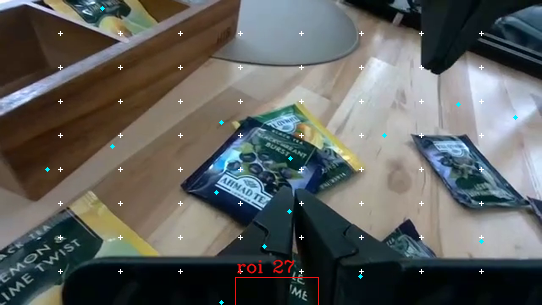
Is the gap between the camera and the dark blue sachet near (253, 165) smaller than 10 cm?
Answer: no
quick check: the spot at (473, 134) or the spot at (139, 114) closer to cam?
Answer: spot at (139, 114)
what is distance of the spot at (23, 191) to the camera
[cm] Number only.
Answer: 12.7
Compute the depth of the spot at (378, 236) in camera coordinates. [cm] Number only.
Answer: 16.2
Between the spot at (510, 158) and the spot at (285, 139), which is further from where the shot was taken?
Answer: spot at (510, 158)
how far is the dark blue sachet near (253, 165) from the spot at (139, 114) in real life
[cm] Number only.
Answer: 8.8
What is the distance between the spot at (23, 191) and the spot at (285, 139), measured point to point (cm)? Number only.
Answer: 14.5
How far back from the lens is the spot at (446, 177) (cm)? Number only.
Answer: 21.1
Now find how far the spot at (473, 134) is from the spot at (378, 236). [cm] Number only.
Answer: 19.2
